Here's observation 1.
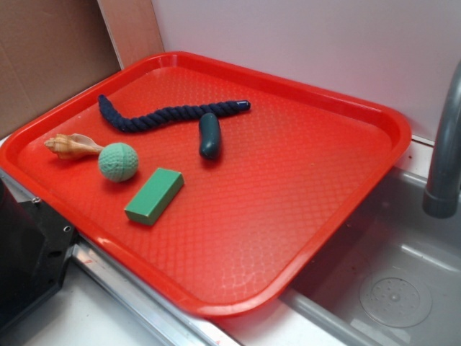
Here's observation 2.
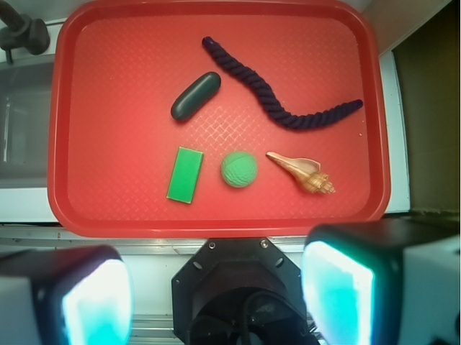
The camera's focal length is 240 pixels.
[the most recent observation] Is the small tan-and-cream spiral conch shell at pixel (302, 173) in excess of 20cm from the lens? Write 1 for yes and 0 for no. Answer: 1
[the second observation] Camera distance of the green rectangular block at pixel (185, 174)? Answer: roughly 27.7cm
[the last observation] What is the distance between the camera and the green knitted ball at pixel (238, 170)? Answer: roughly 25.4cm
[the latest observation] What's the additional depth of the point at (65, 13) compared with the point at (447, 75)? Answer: roughly 6.3cm
